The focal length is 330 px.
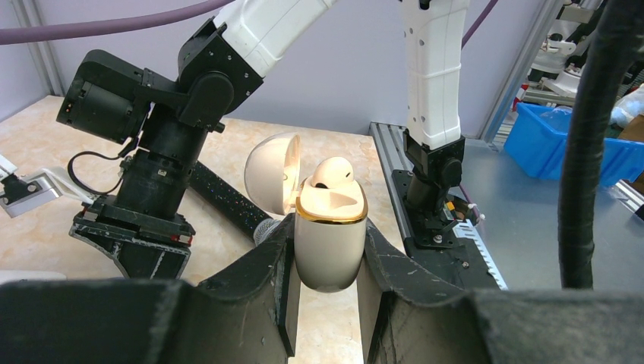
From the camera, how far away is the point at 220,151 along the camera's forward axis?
0.620 m

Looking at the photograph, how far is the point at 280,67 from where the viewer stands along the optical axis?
0.734 metres

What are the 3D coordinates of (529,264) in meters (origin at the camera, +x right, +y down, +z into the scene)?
(0.309, 0.125, 0.496)

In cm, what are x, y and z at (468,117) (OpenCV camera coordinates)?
(35.5, -16.1, 81.8)

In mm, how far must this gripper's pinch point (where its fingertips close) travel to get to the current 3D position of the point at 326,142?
569

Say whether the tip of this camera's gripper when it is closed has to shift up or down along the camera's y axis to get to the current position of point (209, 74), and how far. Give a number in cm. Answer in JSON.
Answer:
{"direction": "up", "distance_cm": 11.0}

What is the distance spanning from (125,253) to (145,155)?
0.297 feet

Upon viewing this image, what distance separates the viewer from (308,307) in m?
0.384

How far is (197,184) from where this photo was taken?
1.612ft

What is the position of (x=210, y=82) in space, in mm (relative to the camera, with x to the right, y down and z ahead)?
(-99, -85, 278)

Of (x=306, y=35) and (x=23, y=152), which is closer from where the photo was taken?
(x=23, y=152)

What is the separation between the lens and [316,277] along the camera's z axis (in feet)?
0.338

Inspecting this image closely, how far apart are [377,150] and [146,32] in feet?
1.806

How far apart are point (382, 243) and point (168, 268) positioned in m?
0.275

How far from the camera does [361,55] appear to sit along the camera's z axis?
725 mm

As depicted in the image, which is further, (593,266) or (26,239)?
(593,266)

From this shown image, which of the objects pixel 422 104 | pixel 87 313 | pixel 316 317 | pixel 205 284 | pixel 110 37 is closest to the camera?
pixel 87 313

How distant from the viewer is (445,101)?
413mm

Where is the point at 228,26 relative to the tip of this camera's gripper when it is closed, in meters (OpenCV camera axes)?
(-0.084, -0.152, 0.128)

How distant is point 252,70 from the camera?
29.4cm

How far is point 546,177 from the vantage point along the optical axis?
27.84 inches

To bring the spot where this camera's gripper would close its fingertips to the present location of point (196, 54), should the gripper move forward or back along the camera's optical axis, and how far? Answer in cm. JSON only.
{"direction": "forward", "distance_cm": 12.7}

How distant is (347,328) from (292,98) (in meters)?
0.556

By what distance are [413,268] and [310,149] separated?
59.8 centimetres

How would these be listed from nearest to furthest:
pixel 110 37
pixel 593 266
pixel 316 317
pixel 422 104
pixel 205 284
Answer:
pixel 205 284, pixel 316 317, pixel 422 104, pixel 593 266, pixel 110 37

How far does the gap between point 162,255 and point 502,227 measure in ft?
1.707

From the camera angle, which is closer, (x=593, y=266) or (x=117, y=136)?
(x=117, y=136)
